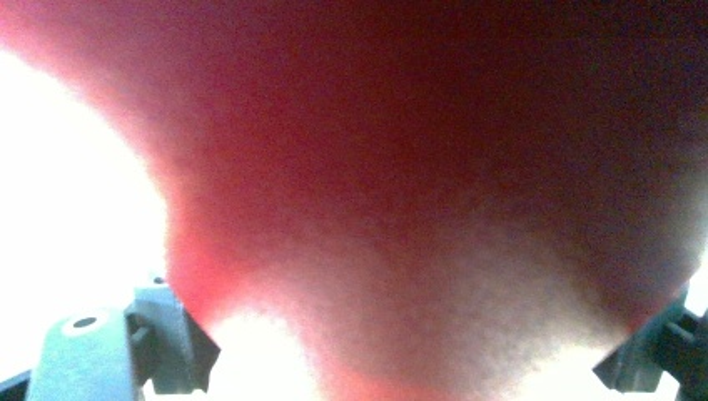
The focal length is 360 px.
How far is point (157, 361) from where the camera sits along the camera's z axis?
0.250 feet

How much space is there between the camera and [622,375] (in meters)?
0.076

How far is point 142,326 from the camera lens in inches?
2.90

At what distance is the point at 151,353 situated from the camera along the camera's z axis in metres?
0.074

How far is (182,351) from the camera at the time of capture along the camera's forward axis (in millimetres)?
75

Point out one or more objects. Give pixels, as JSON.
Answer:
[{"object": "red cup", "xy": [418, 191]}]
